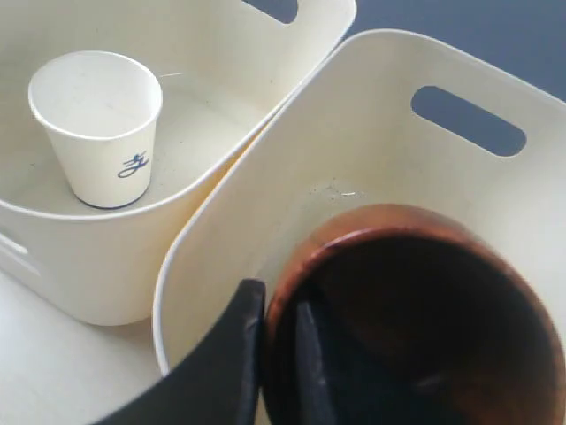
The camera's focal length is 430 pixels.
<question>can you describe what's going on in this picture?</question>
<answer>two cream-coloured bins with handle cutouts sit side by side on a pale surface, and one has a white cup with a dark blue mark in it. a reddish-brown round object with a dark hollow inside is close to the camera over the other bin, with dark gripper fingers next to it.</answer>
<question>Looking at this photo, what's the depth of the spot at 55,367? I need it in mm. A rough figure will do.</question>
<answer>Maybe 250 mm.</answer>
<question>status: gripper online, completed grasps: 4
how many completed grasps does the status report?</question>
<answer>it reports 4 completed grasps.</answer>
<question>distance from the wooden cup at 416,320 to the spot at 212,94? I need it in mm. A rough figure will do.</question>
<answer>Close to 313 mm.</answer>
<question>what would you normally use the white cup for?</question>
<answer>it's normally used for holding a drink.</answer>
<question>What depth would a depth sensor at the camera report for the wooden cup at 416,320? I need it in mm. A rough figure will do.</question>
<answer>Its depth is about 126 mm.</answer>
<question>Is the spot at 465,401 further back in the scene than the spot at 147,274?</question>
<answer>no</answer>
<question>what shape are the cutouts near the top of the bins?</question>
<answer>they're elongated slots with rounded ends.</answer>
